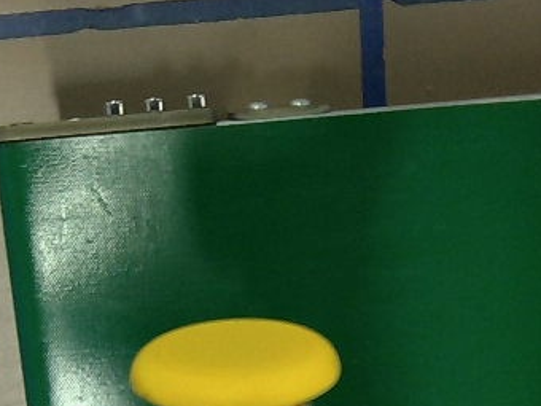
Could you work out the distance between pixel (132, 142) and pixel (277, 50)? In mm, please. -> 96 mm
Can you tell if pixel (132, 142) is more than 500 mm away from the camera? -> No
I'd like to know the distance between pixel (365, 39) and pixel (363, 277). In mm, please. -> 112 mm
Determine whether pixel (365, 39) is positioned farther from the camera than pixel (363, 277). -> Yes
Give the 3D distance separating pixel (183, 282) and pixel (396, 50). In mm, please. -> 139 mm
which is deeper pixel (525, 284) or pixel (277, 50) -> Pixel (277, 50)
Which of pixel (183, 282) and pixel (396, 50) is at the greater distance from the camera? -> Pixel (396, 50)
